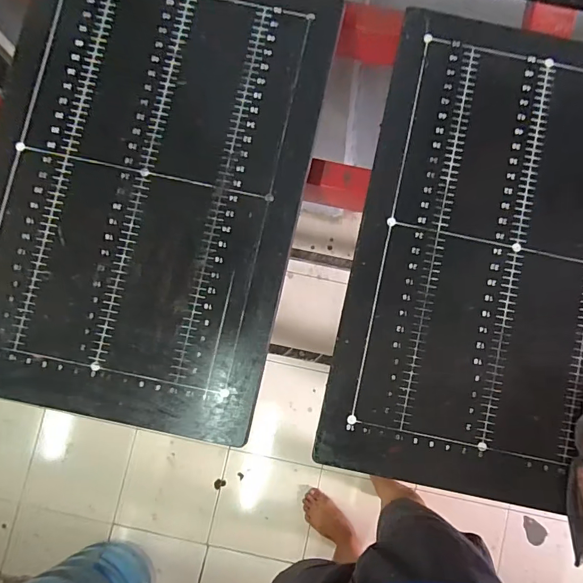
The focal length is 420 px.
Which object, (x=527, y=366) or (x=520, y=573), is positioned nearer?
(x=527, y=366)

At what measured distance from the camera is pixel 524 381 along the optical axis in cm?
47.7

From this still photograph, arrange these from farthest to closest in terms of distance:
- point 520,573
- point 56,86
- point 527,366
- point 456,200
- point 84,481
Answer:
point 84,481 → point 520,573 → point 56,86 → point 456,200 → point 527,366

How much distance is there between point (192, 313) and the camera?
20.87 inches

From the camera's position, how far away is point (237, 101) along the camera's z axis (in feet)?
1.98

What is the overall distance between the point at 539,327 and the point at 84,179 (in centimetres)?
59.0

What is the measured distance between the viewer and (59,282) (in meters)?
0.56

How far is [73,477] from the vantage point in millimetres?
1503

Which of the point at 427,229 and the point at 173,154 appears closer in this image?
the point at 427,229

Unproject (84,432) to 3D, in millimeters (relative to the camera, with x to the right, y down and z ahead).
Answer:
(-722, 508, 1480)

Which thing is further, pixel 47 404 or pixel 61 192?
pixel 61 192

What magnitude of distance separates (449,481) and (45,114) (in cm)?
67.3

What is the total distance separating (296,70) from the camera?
611 millimetres

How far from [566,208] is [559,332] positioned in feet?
0.52

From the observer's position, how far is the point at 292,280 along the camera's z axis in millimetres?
1477

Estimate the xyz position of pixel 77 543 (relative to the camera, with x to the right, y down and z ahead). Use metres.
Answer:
(-0.785, 0.932, 1.476)

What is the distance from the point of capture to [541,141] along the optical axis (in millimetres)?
559

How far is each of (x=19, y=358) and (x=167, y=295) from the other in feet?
0.63

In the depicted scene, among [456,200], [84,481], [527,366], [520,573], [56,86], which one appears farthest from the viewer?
[84,481]

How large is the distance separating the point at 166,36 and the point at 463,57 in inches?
15.19

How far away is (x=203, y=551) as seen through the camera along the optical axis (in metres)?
1.29

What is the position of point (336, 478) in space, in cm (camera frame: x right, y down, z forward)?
(14.5, 61.9, 129.4)

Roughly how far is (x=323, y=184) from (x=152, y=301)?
0.931ft
